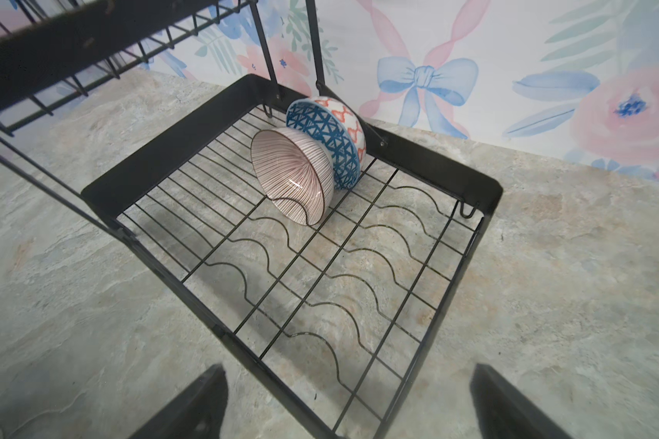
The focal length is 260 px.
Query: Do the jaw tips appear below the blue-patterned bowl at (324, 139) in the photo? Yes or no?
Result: yes
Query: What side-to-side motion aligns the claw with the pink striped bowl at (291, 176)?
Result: 7.4 cm to the left
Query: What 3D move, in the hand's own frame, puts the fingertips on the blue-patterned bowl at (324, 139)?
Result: 2.6 cm to the left; 4.3 cm up; 24.3 cm forward
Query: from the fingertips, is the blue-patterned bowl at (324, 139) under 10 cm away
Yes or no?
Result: no
